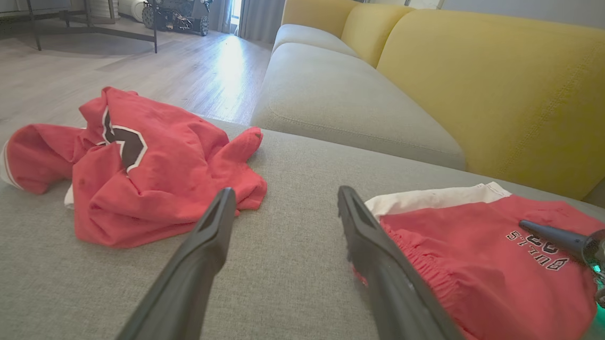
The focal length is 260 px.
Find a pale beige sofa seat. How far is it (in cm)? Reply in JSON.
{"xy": [330, 100], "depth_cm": 68.0}
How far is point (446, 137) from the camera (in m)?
0.704
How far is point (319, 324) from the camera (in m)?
0.185
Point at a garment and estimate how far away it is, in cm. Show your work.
Location: (150, 160)
Endpoints: (10, 137), (256, 209)
Size in the image = sqrt((256 - 10)^2 + (209 - 137)^2) = 256 px
Physical size: about 22.3 cm
Distance from the camera = focal length * physical size / size in the image = 260 * 22.3 / 256 = 22.6 cm
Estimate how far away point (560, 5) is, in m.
0.827
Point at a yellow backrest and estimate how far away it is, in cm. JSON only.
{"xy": [515, 79], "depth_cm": 61.1}
